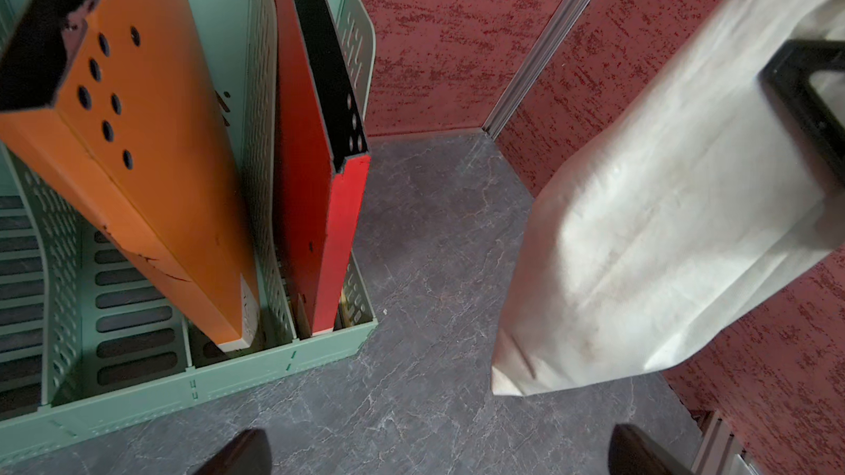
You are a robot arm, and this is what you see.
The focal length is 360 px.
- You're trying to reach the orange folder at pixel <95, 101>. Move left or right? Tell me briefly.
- Left, no doubt.
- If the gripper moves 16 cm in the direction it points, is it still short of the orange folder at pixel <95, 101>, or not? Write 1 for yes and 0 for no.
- 0
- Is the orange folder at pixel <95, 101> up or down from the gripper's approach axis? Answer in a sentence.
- You'd move up.
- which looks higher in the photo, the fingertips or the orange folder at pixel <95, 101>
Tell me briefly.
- In the photo, the orange folder at pixel <95, 101> appears higher than the fingertips.
